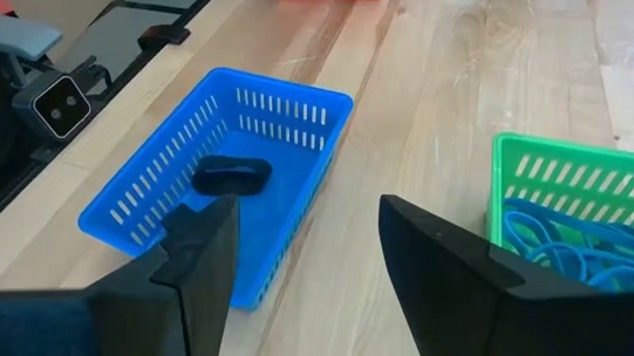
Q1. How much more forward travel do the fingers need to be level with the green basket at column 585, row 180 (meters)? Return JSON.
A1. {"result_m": 0.098}

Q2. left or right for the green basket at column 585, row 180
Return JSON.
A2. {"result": "right"}

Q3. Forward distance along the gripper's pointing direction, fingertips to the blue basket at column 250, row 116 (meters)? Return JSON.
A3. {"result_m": 0.196}

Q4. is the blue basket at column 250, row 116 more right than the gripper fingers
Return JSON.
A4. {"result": false}

